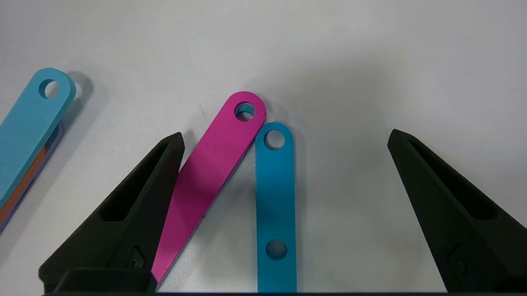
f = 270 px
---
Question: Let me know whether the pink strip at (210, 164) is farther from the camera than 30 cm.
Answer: no

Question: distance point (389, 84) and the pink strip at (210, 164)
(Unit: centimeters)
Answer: 9.8

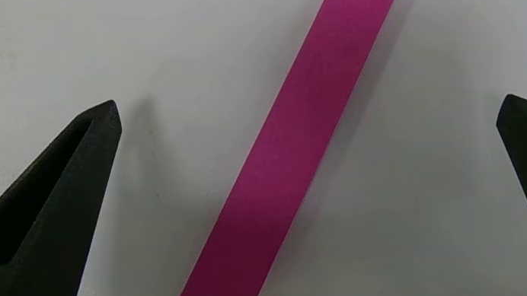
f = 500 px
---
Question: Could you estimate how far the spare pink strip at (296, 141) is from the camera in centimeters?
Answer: 13.6

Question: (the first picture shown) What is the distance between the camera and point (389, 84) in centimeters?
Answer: 13.7

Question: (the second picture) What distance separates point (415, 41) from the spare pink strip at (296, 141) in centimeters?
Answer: 4.7

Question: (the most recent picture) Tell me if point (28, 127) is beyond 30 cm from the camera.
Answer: no

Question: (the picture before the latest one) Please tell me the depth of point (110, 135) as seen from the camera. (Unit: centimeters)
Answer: 13.5

